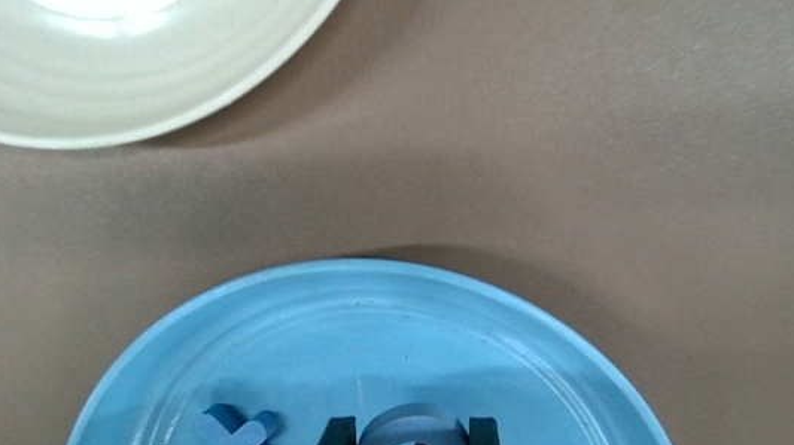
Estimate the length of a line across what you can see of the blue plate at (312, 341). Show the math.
Real span ≈ 16.3 cm
Edges: (80, 415), (637, 393)
Span in the image = √((637 − 80)² + (415 − 393)²) = 557 px
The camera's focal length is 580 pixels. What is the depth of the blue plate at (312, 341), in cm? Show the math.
Depth = focal length × real span ÷ span in the image = 580 × 16.3 ÷ 557 = 17.0 cm
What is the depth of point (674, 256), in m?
0.179
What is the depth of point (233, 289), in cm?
16.2
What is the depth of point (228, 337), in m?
0.183
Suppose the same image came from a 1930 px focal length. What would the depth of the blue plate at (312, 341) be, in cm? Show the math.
Depth = focal length × real span ÷ span in the image = 1930 × 16.3 ÷ 557 = 56.5 cm
